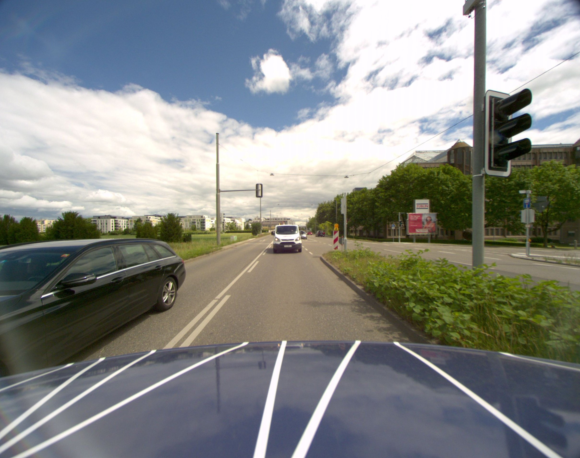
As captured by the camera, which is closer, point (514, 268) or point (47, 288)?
point (47, 288)

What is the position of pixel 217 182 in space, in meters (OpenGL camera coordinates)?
(-6.84, 4.31, -20.42)

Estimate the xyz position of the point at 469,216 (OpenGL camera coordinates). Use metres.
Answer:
(25.42, 1.76, -31.48)

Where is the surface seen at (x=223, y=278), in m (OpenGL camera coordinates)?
(-2.38, -1.79, -7.74)

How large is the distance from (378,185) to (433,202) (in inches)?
422

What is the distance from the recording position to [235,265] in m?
10.7

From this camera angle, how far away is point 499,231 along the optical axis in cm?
5561

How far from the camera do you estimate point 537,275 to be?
7.69 metres

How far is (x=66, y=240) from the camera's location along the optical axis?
1286 inches

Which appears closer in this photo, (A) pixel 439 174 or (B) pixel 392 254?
(B) pixel 392 254

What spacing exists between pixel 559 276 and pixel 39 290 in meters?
13.5

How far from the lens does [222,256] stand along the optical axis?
551 inches

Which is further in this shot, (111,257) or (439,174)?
(439,174)

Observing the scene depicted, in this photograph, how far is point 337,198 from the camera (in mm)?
63882

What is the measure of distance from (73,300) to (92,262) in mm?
786

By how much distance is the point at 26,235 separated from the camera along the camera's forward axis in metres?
33.2

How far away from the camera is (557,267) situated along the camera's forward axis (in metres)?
9.95

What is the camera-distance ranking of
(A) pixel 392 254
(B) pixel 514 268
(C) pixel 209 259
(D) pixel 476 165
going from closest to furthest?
(D) pixel 476 165 < (B) pixel 514 268 < (C) pixel 209 259 < (A) pixel 392 254

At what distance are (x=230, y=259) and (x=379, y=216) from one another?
1499 inches

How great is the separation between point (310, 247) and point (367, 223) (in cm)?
2964

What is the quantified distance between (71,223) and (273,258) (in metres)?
38.5

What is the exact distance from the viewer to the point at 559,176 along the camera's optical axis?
105ft

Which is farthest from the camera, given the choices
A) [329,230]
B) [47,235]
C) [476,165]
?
[329,230]
